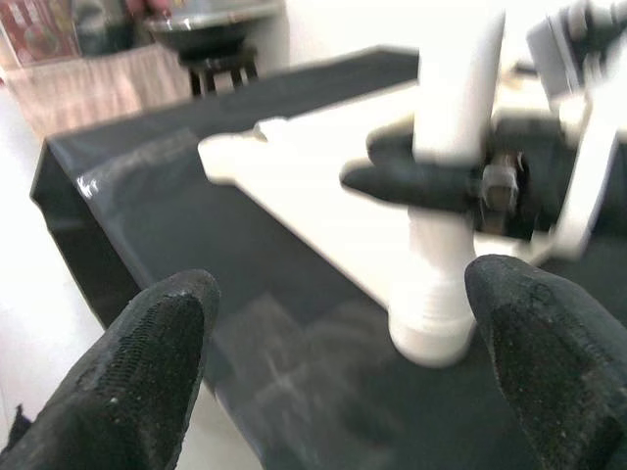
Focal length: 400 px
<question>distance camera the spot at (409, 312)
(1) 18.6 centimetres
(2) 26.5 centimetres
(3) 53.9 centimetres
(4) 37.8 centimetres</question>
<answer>(2) 26.5 centimetres</answer>
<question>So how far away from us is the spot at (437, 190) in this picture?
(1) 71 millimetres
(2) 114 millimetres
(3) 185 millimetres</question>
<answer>(3) 185 millimetres</answer>
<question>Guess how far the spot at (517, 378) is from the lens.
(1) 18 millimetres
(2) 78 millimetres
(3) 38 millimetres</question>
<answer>(2) 78 millimetres</answer>
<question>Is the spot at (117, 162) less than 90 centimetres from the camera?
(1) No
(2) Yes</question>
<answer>(2) Yes</answer>
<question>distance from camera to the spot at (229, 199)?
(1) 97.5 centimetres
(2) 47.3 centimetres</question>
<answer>(2) 47.3 centimetres</answer>
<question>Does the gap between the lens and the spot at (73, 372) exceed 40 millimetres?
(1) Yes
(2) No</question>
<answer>(1) Yes</answer>
